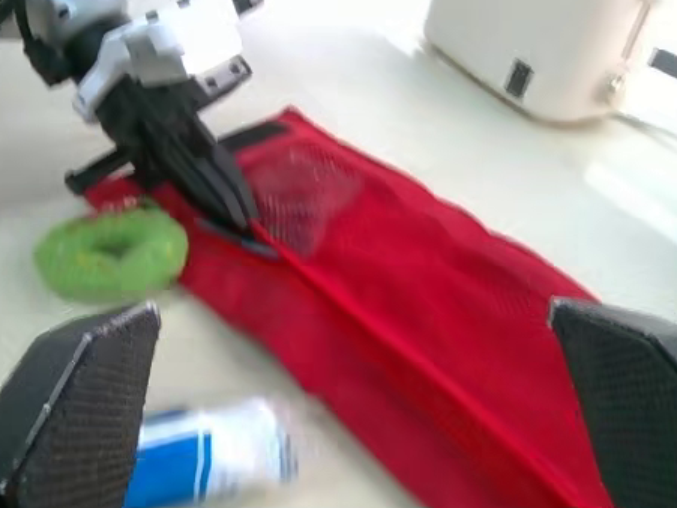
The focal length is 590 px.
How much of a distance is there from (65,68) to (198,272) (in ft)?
0.43

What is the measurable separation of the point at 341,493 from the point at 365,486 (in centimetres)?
1.2

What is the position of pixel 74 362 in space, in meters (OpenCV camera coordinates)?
(-0.032, 0.013, 0.068)

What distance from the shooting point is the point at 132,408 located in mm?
85

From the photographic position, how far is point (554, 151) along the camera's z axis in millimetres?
543

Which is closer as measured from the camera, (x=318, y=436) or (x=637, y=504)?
(x=637, y=504)

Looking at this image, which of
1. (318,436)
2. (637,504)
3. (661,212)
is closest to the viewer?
(637,504)

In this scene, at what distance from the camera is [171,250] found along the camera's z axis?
30.9 centimetres

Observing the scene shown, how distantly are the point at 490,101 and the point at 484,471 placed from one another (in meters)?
0.44

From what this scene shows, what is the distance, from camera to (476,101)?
597 millimetres

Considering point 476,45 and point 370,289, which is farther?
point 476,45

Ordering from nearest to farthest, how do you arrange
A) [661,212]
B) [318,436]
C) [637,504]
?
[637,504] → [318,436] → [661,212]

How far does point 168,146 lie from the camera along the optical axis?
1.013 ft

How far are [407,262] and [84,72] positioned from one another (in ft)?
0.67

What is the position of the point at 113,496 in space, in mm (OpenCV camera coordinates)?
(-31, 33, 76)

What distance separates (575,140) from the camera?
1.862ft

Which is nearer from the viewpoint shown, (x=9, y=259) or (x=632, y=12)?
(x=9, y=259)

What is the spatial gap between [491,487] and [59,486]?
0.22 m

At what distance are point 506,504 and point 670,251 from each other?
292 millimetres

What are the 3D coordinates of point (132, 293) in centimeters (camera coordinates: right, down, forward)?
(-10.9, 2.0, 29.8)

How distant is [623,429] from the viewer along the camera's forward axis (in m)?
0.08

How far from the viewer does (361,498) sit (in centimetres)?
23.9

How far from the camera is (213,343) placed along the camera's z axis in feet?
0.94
